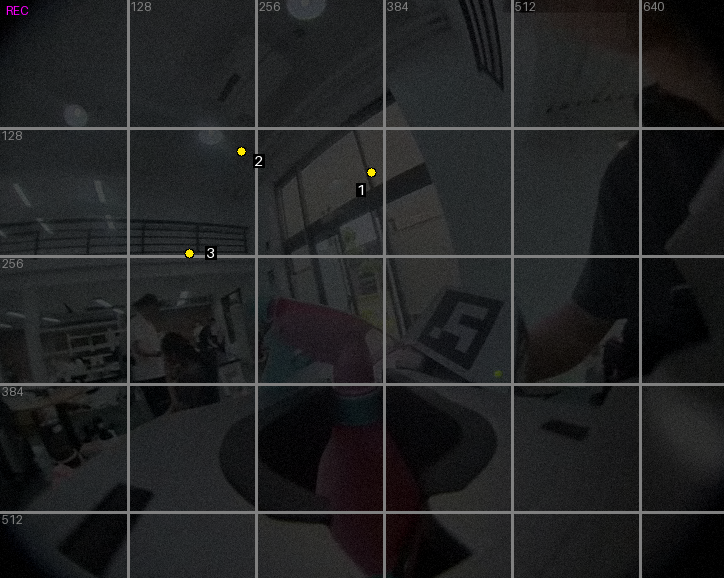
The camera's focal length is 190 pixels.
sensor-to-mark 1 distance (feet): 8.5
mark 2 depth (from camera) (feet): 9.4
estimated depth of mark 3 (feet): 9.0
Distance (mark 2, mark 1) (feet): 9.0
